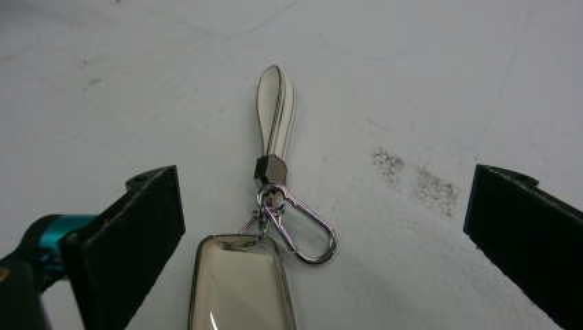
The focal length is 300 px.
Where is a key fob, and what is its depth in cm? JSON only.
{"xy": [239, 299], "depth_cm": 11.8}
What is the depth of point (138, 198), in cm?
7.1
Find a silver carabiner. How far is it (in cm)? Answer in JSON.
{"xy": [272, 212], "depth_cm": 14.1}
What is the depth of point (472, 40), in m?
0.248
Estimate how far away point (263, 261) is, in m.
0.127
